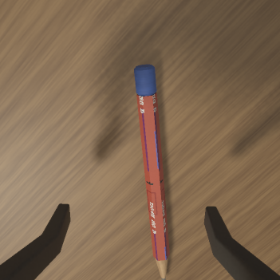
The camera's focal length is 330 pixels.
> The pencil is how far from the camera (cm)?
15.3 centimeters
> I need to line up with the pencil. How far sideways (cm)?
0.7 centimeters to the right
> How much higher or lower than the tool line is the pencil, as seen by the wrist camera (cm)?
1.4 centimeters up
